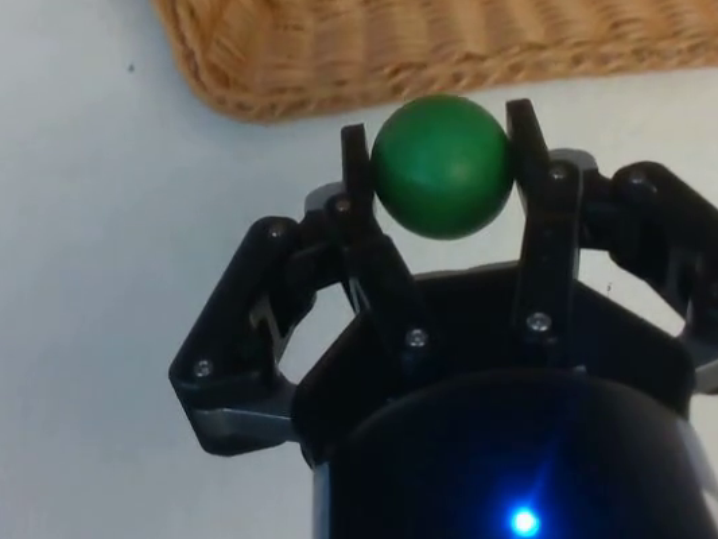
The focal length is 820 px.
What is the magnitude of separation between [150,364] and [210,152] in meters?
0.15

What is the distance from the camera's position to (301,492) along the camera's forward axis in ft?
1.82

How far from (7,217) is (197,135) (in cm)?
12.0

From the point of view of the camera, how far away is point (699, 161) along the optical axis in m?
0.43

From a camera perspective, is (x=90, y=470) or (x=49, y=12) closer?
(x=49, y=12)

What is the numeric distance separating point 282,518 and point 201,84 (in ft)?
1.09

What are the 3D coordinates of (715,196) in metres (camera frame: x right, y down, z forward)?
(0.189, -0.039, 0.441)

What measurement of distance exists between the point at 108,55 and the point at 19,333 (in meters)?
0.18

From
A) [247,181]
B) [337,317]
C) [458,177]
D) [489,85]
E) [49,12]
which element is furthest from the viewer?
[337,317]

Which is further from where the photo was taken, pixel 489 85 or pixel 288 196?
pixel 288 196

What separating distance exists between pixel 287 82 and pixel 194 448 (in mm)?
275

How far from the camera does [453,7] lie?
1.198ft

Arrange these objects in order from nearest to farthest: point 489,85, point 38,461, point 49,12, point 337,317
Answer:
point 489,85
point 49,12
point 337,317
point 38,461

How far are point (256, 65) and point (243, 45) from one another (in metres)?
0.01

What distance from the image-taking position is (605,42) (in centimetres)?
34.5

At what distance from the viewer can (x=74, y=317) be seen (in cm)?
48.4

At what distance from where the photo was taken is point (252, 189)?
0.44m

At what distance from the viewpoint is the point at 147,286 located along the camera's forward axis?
47.2 centimetres

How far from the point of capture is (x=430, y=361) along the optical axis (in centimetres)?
13.5

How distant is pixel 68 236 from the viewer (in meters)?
0.46

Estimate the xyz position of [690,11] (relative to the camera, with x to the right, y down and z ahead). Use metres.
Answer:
(0.141, -0.110, 0.354)

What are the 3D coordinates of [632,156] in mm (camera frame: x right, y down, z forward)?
(142, -59, 431)

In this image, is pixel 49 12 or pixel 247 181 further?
pixel 247 181
